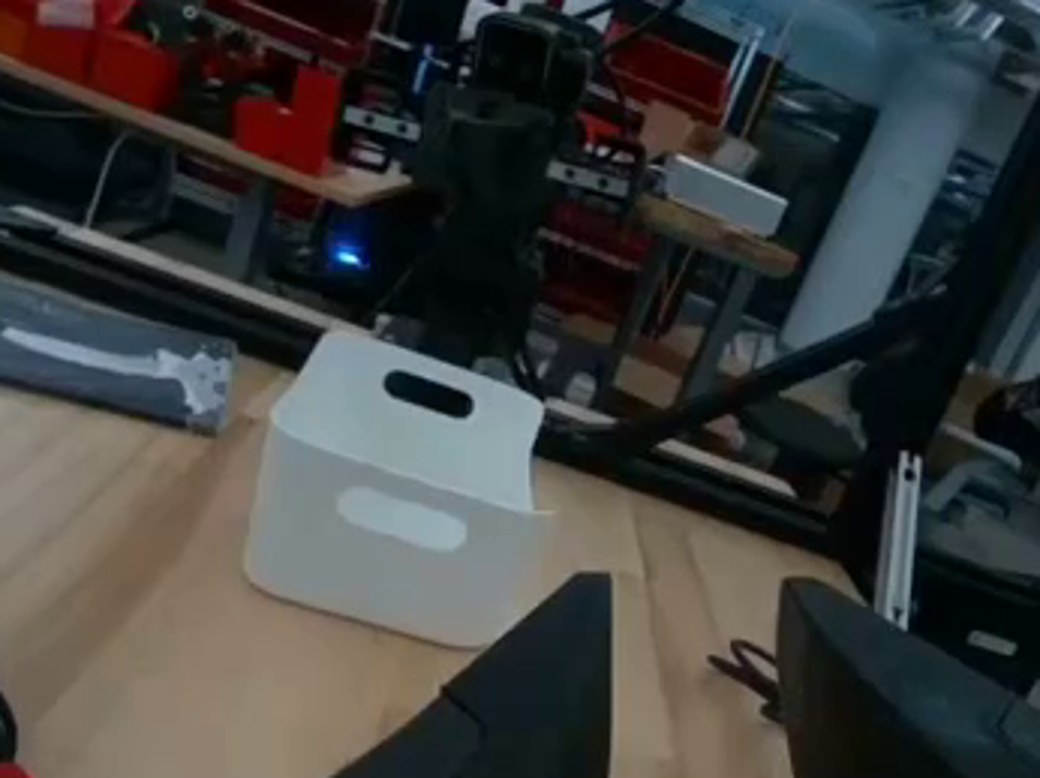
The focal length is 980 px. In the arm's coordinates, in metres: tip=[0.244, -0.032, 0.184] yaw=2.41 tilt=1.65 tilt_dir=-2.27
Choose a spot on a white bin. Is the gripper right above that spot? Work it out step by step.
White bin: at (404, 482)
Going straight down, the gripper lands: below the picture
Error right in the picture ≈ -0.069 m
Error up in the picture ≈ 0.313 m
Picture right, in the arm's axes = (cos(yaw), sin(yaw)) = (cos(2.41), sin(2.41)) = (-0.744, 0.668)
Picture up, in the arm's axes = (-sin(yaw), cos(yaw)) = (-0.668, -0.744)
Move = error right × picture right + error up × picture up = -0.069 × (-0.744, 0.668) + 0.313 × (-0.668, -0.744) = (-0.158, -0.279) m
Target = tip + move = (0.244, -0.032) + (-0.158, -0.279) = (0.086, -0.311) m
Distance to move = √((-0.158)² + (-0.279)²) = 0.321 m
Lined up (within 0.02 m)? 0.321 ≥ 0.02, so no
